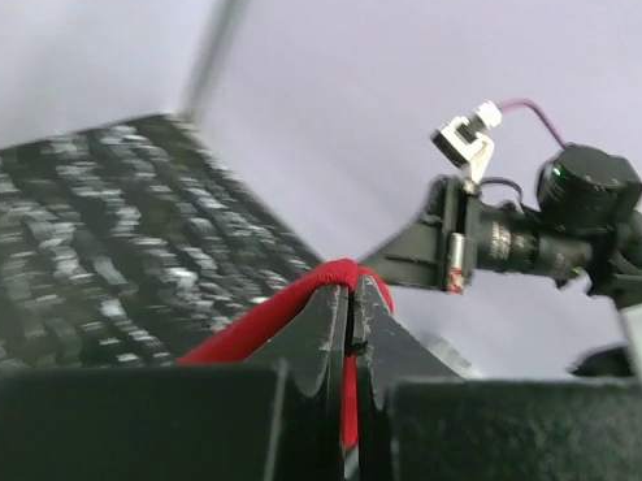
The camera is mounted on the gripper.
<question>What depth does the camera see the surface at (543, 105) at in cm? Roughly is fine.</question>
<answer>around 74 centimeters</answer>
<question>Which is further into the scene, the surface at (371, 245) or the surface at (395, 115)?</question>
<answer>the surface at (371, 245)</answer>
<question>Report the depth value at the surface at (378, 133). Answer in cm. Roughly is fine.</question>
<answer>around 92 centimeters</answer>
